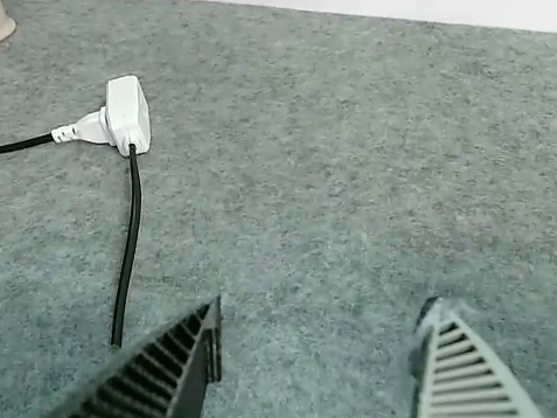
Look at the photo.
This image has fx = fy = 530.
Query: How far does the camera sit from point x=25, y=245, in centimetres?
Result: 27.5 centimetres.
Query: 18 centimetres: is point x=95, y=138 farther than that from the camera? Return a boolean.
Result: true
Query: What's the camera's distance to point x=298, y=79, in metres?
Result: I'd say 0.377 metres.
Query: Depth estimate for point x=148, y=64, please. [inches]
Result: It's 15.5 inches away.
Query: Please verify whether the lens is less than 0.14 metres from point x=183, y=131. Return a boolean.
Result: false
